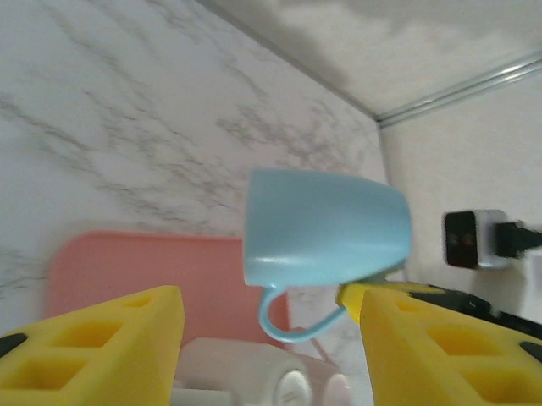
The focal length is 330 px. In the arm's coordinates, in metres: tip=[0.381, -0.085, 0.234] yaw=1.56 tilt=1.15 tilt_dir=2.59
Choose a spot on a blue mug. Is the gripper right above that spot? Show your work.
Blue mug: at (320, 228)
Where the gripper would land: (36, 316)
Offset right in the image ~ 0.084 m
Offset up in the image ~ 0.050 m
Image right, in the arm's axes = (cos(yaw), sin(yaw)) = (cos(1.56), sin(1.56)) = (0.011, 1.000)
Image up, in the arm's axes = (-sin(yaw), cos(yaw)) = (-1.000, 0.011)
Move = offset right * image right + offset up * image up = 0.084 * (0.011, 1.000) + 0.050 * (-1.000, 0.011) = (-0.049, 0.085) m
Target = tip + move = (0.381, -0.085) + (-0.049, 0.085) = (0.332, 0.000) m
Distance to move = sqrt((-0.049)**2 + 0.085**2) = 0.098 m
Lined up (within 0.02 m)? 0.098 >= 0.02, so no
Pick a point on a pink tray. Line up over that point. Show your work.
Pink tray: at (100, 266)
Where the gripper would land: (36, 316)
Offset right in the image ~ 0.035 m
Offset up in the image ~ 0.040 m
Image right, in the arm's axes = (cos(yaw), sin(yaw)) = (cos(1.56), sin(1.56)) = (0.011, 1.000)
Image up, in the arm's axes = (-sin(yaw), cos(yaw)) = (-1.000, 0.011)
Move = offset right * image right + offset up * image up = 0.035 * (0.011, 1.000) + 0.040 * (-1.000, 0.011) = (-0.040, 0.035) m
Target = tip + move = (0.381, -0.085) + (-0.040, 0.035) = (0.341, -0.050) m
Distance to move = sqrt((-0.040)**2 + 0.035**2) = 0.053 m
Lined up before moving (within 0.02 m)? 0.053 >= 0.02, so no
